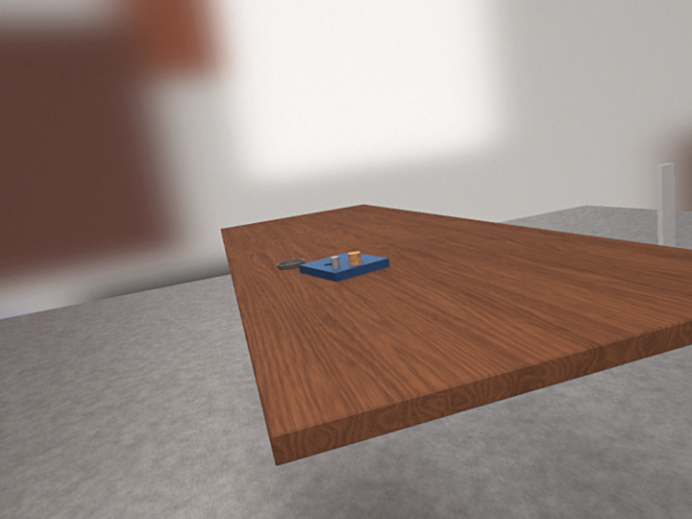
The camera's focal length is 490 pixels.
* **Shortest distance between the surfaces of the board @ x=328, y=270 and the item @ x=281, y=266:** 5.2 cm
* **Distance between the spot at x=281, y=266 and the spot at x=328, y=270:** 19.3 cm
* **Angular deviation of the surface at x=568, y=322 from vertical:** 90 degrees
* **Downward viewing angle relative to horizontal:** 11 degrees
